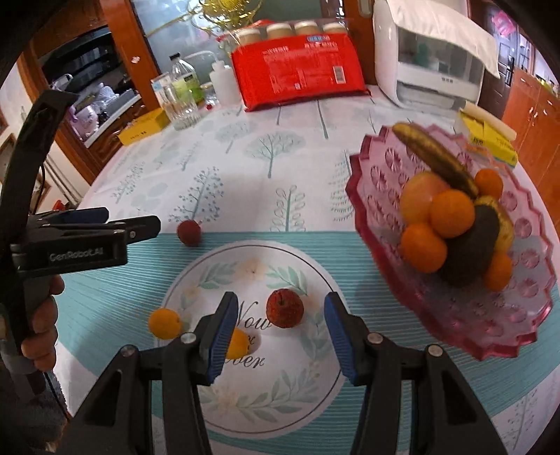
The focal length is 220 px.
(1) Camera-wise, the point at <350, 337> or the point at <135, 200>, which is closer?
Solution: The point at <350, 337>
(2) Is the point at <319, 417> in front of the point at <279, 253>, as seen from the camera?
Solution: Yes
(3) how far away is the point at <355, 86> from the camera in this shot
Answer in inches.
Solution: 14.5 inches
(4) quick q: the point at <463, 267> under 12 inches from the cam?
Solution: Yes
